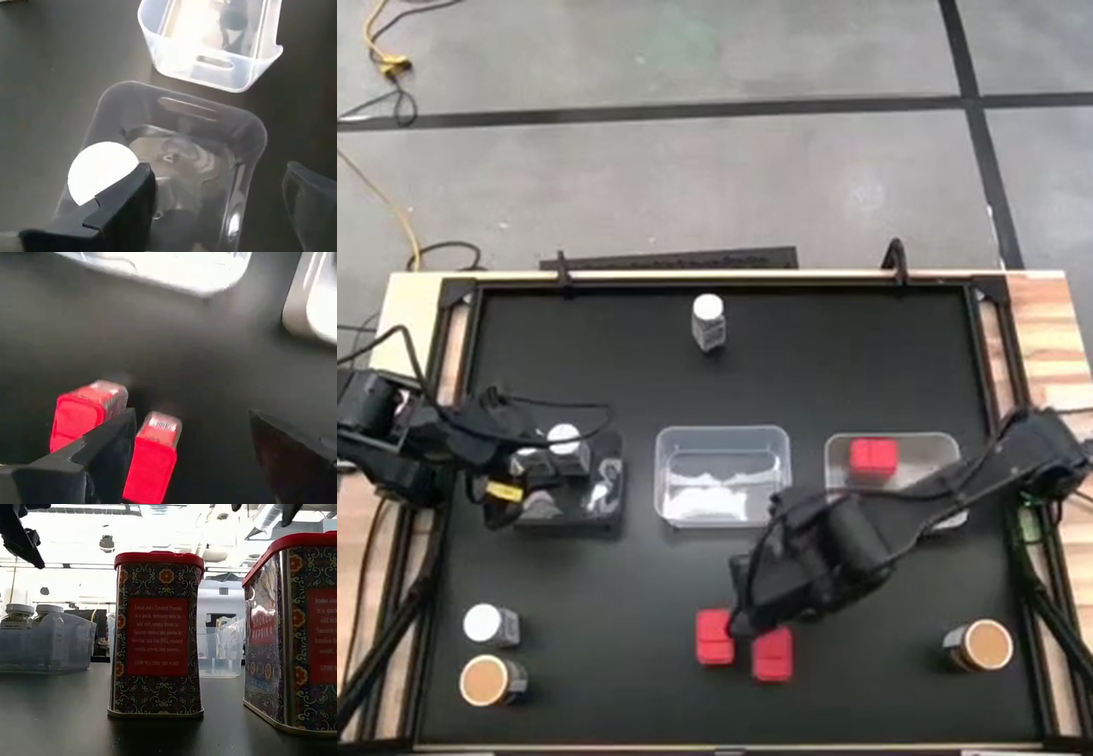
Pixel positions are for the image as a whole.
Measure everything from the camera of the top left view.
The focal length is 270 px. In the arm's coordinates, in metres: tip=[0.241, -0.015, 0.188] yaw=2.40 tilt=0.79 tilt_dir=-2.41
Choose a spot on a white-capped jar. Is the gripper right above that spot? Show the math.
White-capped jar: pixel (102, 171)
Spot straight below the gripper: (186, 224)
Gap right in the picture ≈ -0.063 m
Gap up in the picture ≈ 0.020 m
Picture right, in the arm's axes = (cos(yaw), sin(yaw)) = (cos(2.40), sin(2.40)) = (-0.737, 0.675)
Picture up, in the arm's axes = (-sin(yaw), cos(yaw)) = (-0.675, -0.737)
Move = gap right × picture right + gap up × picture up = -0.063 × (-0.737, 0.675) + 0.020 × (-0.675, -0.737) = (0.033, -0.057) m
Target = tip + move = (0.241, -0.015) + (0.033, -0.057) = (0.274, -0.072) m
Length of the move = √(0.033² + (-0.057)²) = 0.066 m
Lined up (within 0.02 m)? 0.066 ≥ 0.02, so no
